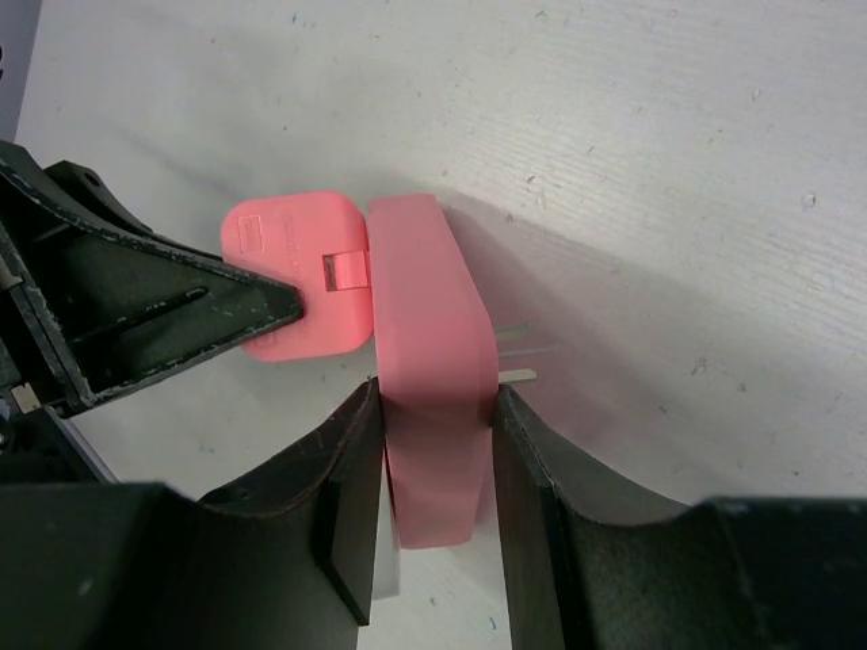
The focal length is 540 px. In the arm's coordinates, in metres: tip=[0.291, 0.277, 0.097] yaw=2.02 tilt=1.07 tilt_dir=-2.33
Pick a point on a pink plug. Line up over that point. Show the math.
Pink plug: pixel (291, 278)
Spot straight below the gripper: (439, 397)
Error right in the picture ≈ -0.080 m
Error up in the picture ≈ 0.044 m
Picture right, in the arm's axes = (cos(yaw), sin(yaw)) = (cos(2.02), sin(2.02)) = (-0.434, 0.901)
Picture up, in the arm's axes = (-sin(yaw), cos(yaw)) = (-0.901, -0.434)
Move = error right × picture right + error up × picture up = -0.080 × (-0.434, 0.901) + 0.044 × (-0.901, -0.434) = (-0.005, -0.091) m
New position = tip + move = (0.291, 0.277) + (-0.005, -0.091) = (0.286, 0.186) m
Length of the move = √((-0.005)² + (-0.091)²) = 0.091 m
Lined up already (within 0.02 m)? 0.091 ≥ 0.02, so no
